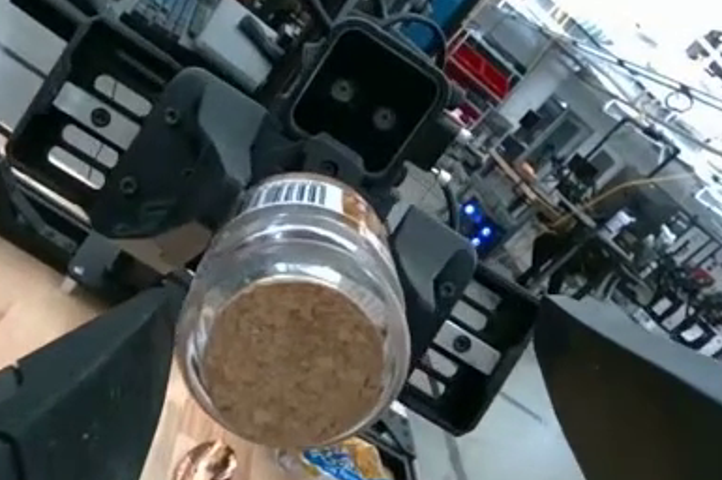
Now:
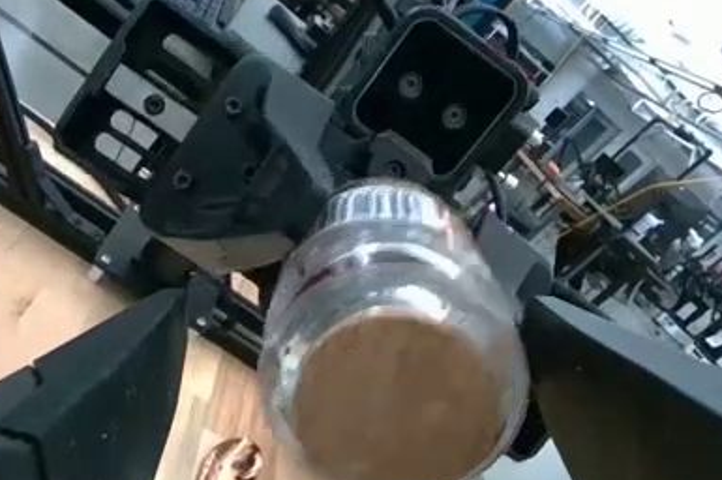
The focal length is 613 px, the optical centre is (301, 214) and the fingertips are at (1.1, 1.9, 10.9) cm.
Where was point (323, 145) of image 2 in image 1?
[256, 148]
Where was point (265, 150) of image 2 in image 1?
[198, 155]
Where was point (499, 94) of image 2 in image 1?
[424, 97]
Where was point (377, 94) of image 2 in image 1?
[312, 100]
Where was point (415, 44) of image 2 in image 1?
[343, 52]
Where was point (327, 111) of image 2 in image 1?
[259, 117]
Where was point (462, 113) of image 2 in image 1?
[391, 115]
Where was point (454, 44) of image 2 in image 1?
[381, 51]
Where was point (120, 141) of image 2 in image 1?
[71, 153]
